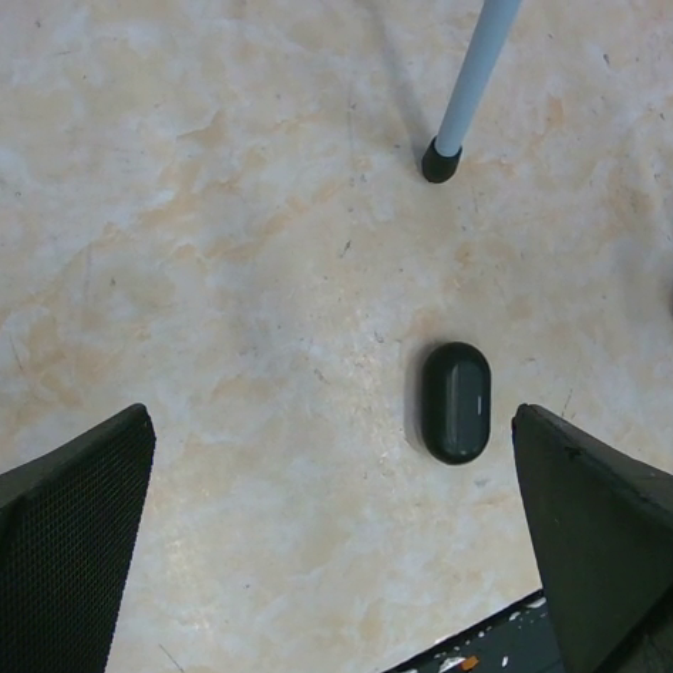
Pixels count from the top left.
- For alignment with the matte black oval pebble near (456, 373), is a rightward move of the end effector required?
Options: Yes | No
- Yes
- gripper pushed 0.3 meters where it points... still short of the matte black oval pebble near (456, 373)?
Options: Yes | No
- No
